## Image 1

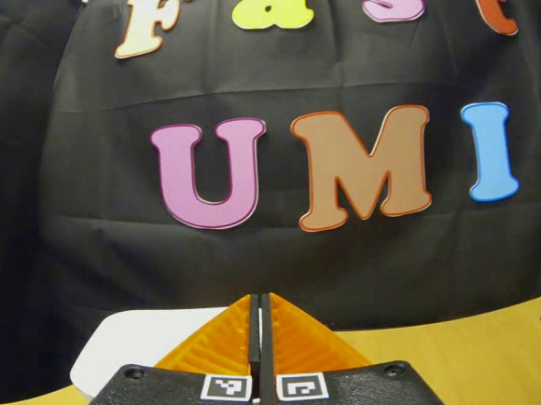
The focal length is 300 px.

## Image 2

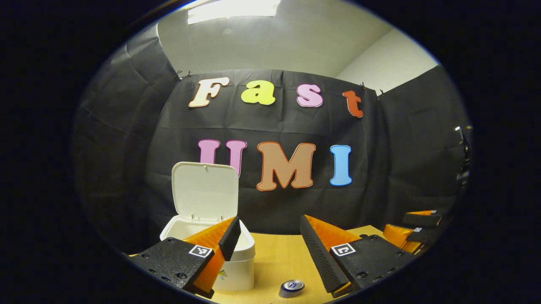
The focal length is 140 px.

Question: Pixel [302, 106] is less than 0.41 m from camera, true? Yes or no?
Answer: no

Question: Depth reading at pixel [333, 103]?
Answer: 0.770 m from the camera.

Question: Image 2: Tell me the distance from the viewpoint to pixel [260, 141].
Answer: The depth is 0.735 m.

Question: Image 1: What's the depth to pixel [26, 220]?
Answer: It's 0.657 m away.

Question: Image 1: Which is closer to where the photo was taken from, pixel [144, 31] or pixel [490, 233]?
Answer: Pixel [490, 233], by the look of it.

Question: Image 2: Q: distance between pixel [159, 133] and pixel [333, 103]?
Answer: I get 1.231 m.

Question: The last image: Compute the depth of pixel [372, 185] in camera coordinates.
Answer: That's 0.642 m.

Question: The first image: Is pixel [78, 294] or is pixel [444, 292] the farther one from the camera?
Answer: Pixel [78, 294] is farther.

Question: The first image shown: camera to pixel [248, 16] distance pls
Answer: Maybe 0.646 m.

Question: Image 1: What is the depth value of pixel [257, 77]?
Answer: Estimated at 0.653 m.

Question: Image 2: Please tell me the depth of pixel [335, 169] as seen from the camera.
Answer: Close to 0.697 m.

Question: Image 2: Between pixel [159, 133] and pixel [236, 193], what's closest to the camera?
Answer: Pixel [236, 193] sits closer.

